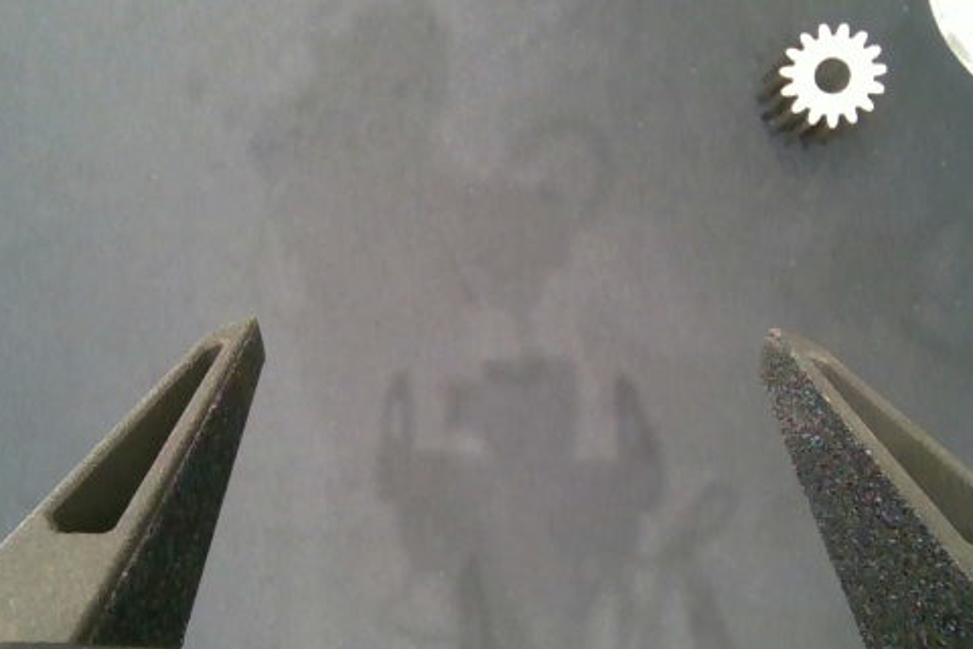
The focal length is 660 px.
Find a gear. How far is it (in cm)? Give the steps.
Position in the image: (824, 84)
Edge pixels: (787, 49), (856, 118)
Apparent size = sqrt((856 - 787)^2 + (118 - 49)^2) = 98 px
True size: about 4.0 cm
Distance = focal length * true size / apparent size = 660 * 4.0 / 98 = 26.9 cm
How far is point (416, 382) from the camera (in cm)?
31.2
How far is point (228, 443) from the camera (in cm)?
10.7
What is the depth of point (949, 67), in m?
0.292
